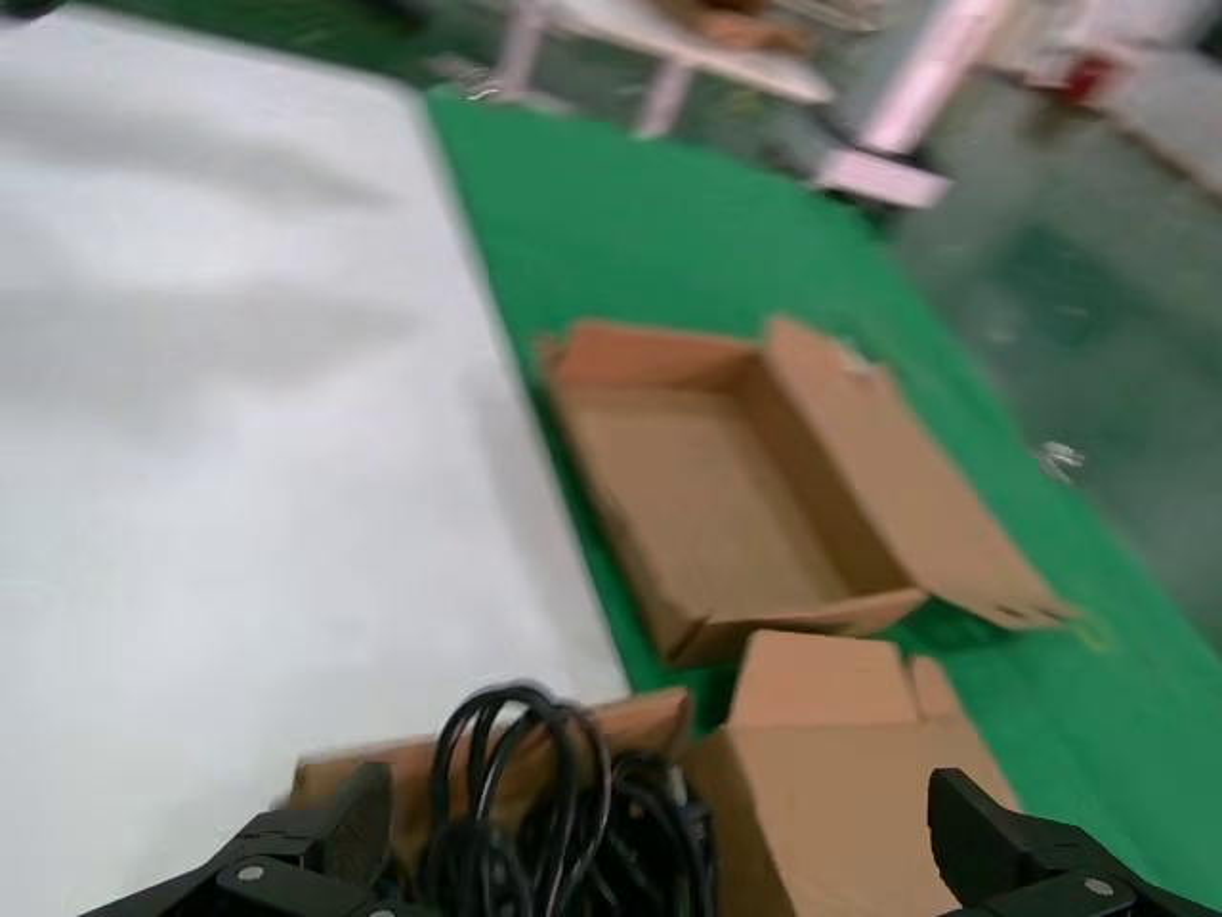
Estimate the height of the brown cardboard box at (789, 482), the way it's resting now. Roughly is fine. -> 6 centimeters.
